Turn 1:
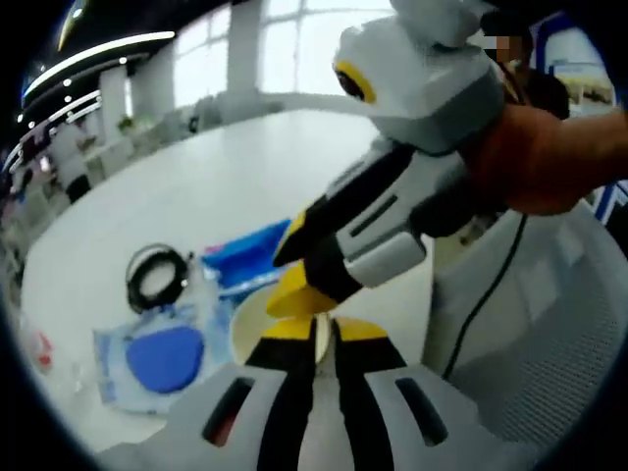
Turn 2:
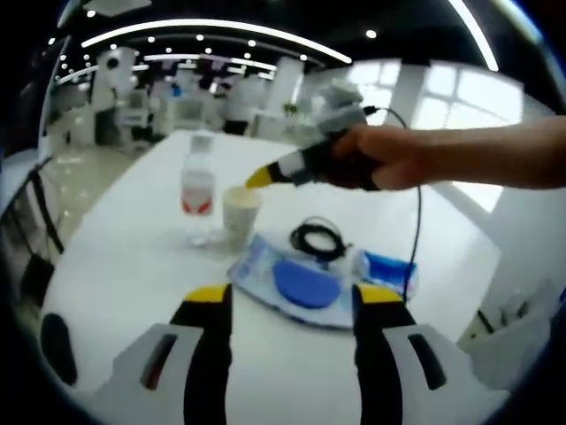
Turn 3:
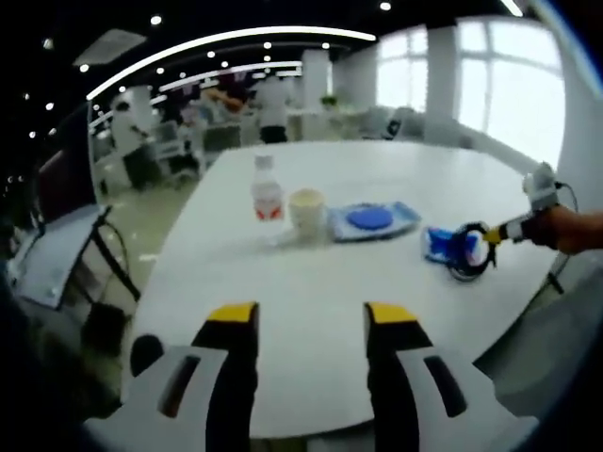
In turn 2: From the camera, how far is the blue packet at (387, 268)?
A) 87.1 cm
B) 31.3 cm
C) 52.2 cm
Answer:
B) 31.3 cm
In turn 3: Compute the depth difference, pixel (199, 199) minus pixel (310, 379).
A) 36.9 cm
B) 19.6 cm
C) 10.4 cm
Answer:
A) 36.9 cm
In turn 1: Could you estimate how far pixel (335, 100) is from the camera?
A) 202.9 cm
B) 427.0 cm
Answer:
A) 202.9 cm
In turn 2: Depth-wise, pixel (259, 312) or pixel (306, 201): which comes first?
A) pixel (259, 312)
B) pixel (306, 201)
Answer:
A) pixel (259, 312)
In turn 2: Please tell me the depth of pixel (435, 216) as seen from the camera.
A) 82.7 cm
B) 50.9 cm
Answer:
A) 82.7 cm
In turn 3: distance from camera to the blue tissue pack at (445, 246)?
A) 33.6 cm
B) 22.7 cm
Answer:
A) 33.6 cm
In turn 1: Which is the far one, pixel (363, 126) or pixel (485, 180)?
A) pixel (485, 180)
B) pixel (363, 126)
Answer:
B) pixel (363, 126)
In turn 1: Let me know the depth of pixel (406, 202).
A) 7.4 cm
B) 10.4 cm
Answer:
A) 7.4 cm
